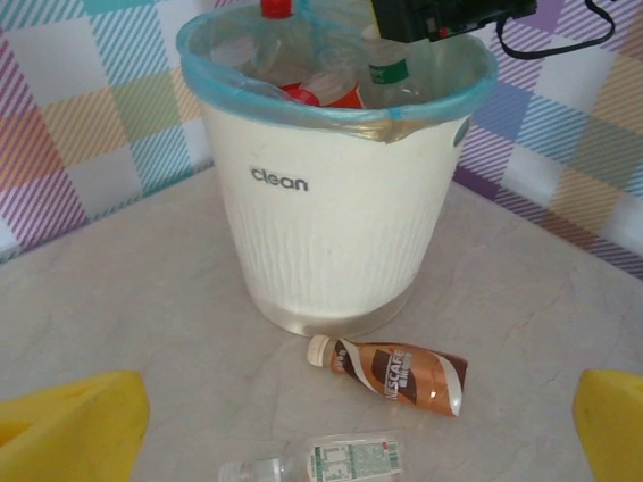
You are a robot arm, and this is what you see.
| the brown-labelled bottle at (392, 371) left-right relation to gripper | right |
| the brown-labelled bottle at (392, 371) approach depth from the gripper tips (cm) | 25.8 |
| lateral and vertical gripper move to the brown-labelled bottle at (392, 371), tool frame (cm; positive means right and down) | [3.4, 24.4] |
